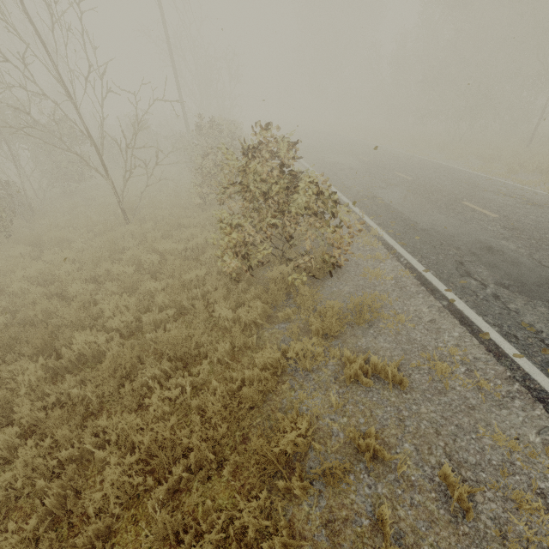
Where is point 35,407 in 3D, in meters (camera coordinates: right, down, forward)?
(-3.39, 1.90, 3.90)

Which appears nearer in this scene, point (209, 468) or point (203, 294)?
point (209, 468)

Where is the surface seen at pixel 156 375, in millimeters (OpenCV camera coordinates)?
(-1974, 1687, 4594)

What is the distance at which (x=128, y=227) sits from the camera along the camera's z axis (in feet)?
31.0

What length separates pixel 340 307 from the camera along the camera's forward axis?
18.8 feet

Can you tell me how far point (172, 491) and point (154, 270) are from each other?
545cm

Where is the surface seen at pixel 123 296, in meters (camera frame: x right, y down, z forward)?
(-3.15, 0.46, 5.74)

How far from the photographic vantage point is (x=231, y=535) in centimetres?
285

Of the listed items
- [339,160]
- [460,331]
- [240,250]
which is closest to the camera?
[460,331]

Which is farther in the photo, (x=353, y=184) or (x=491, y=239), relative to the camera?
(x=353, y=184)

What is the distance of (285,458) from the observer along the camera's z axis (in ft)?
11.0

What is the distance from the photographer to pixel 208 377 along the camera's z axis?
15.4 feet

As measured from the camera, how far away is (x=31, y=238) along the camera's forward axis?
9227 mm

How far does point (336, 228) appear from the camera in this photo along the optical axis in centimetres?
633

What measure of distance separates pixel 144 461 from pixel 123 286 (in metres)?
4.33

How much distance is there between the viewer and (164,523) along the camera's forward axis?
3076mm

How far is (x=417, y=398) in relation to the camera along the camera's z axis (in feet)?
12.9

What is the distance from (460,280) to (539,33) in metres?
19.7

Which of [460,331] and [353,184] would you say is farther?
[353,184]

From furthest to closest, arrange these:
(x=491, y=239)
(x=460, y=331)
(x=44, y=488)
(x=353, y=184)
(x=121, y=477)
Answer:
1. (x=353, y=184)
2. (x=491, y=239)
3. (x=460, y=331)
4. (x=44, y=488)
5. (x=121, y=477)

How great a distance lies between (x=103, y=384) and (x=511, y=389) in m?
6.03

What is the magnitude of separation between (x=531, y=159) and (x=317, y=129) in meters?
27.7
